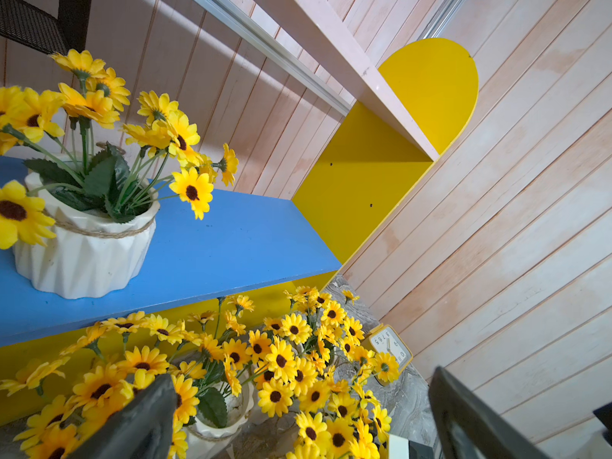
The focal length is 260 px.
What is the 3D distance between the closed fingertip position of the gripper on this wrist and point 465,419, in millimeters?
52

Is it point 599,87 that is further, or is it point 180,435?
point 599,87

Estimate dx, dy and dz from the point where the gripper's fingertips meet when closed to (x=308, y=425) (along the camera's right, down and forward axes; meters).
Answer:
(0.003, 0.117, 0.139)

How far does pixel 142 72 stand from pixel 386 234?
715 mm

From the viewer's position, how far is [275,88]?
0.59m

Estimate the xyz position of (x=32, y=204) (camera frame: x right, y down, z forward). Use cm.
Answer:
(-13.4, -1.2, 12.4)

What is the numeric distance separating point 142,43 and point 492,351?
0.97 metres

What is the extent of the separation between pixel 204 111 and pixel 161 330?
16.82 inches

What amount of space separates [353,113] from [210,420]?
1.703ft

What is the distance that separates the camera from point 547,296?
0.61 metres

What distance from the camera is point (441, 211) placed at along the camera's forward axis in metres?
0.74

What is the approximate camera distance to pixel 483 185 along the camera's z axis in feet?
2.25

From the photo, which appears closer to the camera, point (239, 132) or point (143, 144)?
point (143, 144)

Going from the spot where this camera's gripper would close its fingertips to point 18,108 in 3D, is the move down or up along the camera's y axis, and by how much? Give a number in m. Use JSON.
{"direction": "up", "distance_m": 0.115}

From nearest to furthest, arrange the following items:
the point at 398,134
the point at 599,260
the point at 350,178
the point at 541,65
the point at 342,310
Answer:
the point at 342,310
the point at 398,134
the point at 350,178
the point at 599,260
the point at 541,65

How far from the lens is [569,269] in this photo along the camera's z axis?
0.59 m

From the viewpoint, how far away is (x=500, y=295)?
2.167ft

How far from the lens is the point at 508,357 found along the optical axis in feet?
2.13

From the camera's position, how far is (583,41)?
58.2 cm

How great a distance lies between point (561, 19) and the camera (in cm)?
60.2

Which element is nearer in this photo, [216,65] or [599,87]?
[216,65]

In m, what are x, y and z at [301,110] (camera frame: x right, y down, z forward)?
(-0.012, -0.290, 0.678)

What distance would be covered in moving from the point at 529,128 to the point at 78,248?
0.87 metres

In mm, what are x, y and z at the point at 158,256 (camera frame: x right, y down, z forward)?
(-164, 28, 284)

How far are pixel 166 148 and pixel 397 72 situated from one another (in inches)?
17.56

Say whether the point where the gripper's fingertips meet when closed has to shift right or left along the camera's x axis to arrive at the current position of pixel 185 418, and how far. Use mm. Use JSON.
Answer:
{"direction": "left", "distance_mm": 94}

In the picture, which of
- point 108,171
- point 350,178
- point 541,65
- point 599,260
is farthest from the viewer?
point 541,65
